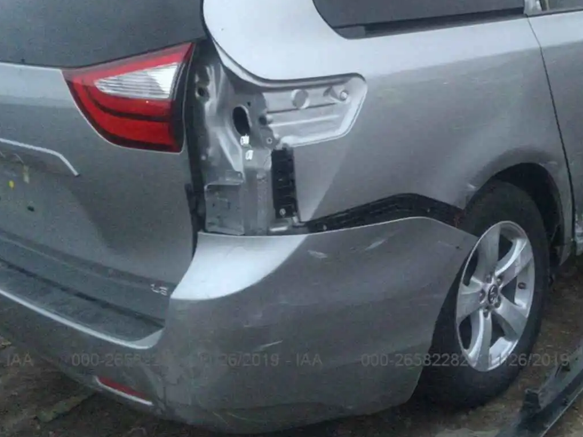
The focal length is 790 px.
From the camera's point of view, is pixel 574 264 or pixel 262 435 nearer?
pixel 262 435

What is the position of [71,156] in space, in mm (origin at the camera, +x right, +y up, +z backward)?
(-572, 165, -2105)

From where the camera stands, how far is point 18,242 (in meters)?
2.54

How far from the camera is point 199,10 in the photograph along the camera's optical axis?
1900 mm

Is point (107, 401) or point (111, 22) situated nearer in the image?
point (111, 22)

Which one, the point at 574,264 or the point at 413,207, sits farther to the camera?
the point at 574,264

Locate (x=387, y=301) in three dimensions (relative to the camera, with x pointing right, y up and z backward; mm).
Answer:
(259, -222, -2148)

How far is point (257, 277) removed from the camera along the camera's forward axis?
6.25 ft

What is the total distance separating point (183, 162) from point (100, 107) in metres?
0.26

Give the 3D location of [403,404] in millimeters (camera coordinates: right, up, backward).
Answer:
(399, -655, -2838)

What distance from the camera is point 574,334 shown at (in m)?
3.30

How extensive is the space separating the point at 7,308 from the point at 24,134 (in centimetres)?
55

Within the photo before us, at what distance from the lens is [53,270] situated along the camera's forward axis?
2.42 metres

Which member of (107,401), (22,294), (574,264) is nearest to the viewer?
(22,294)

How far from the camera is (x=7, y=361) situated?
343cm

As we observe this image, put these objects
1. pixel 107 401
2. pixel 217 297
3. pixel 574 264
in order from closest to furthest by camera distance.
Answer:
pixel 217 297 → pixel 107 401 → pixel 574 264

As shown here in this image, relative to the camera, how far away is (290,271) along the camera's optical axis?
194cm

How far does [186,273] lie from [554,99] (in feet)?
4.77

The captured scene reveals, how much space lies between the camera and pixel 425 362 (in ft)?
7.87

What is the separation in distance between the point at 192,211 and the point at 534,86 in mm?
1266

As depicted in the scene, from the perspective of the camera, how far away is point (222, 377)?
1.99 meters

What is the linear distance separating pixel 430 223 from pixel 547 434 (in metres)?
0.92

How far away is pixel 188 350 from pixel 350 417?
0.95 metres
